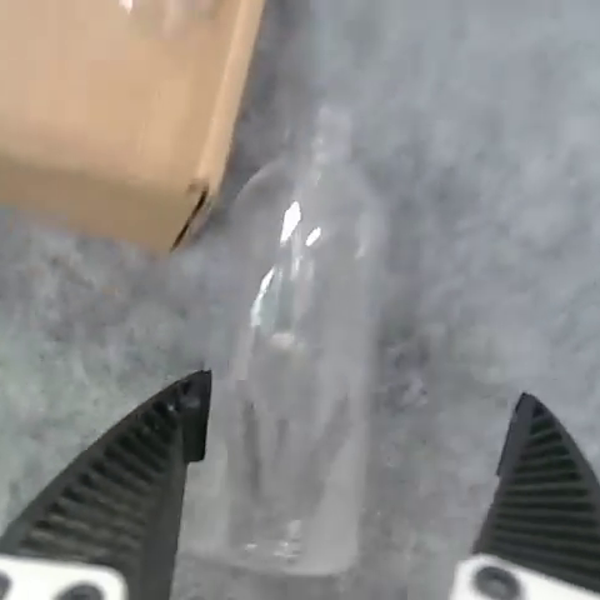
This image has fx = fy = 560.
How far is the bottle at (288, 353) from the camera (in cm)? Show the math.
Real span ~ 12.5 cm
Edge pixels: (267, 571), (308, 152)
Span in the image = sqrt((308 - 267)**2 + (571 - 152)**2) = 421 px
Distance from the camera = focal length * real span / span in the image = 560 * 12.5 / 421 = 16.6 cm
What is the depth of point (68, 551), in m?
0.080
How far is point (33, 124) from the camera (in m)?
0.156
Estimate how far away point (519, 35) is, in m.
0.207
